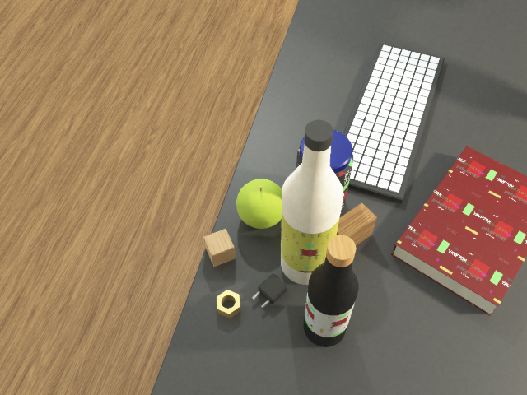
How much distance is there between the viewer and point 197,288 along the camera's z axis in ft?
2.60

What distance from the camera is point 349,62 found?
1.06m

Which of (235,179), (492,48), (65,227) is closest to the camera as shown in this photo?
(235,179)

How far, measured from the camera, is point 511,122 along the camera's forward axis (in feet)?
3.17

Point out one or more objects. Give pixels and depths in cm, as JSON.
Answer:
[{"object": "block", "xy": [357, 224], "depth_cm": 79.2}, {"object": "charger", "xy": [271, 290], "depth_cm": 76.9}]

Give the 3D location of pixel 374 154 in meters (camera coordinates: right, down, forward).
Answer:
(0.188, -0.073, 0.907)

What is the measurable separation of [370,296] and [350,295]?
171 mm

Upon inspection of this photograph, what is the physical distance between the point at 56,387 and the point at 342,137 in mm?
1041

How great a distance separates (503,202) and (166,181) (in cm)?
112.2

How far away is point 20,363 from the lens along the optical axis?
1.40 m

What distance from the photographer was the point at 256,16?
7.135ft

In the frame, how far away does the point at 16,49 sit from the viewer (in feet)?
6.84

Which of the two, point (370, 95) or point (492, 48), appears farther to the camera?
point (492, 48)

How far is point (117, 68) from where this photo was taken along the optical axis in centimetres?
201.6

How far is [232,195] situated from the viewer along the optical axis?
88.5 centimetres

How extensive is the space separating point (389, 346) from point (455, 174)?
0.30 m

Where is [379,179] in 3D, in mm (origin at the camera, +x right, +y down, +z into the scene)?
(191, -29, 881)

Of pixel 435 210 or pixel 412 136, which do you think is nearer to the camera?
pixel 435 210
